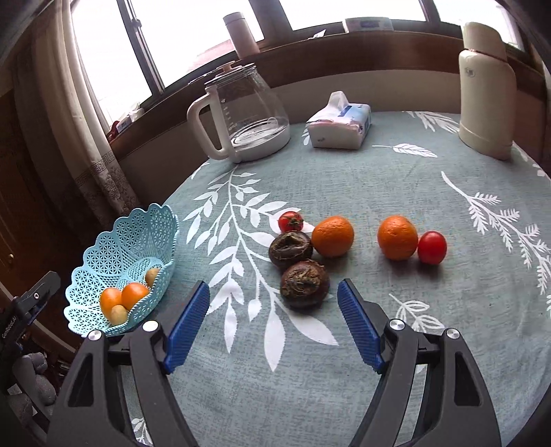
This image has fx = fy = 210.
0.02 metres: is the orange seen at <331, 235> wider than that?
Answer: Yes.
Which one is closer up, the tissue pack or the orange seen at <331, 235>?
Answer: orange
Determine whether the red tomato seen at <431, 249> or the pale blue lattice basket is closer to the camera.
Answer: red tomato
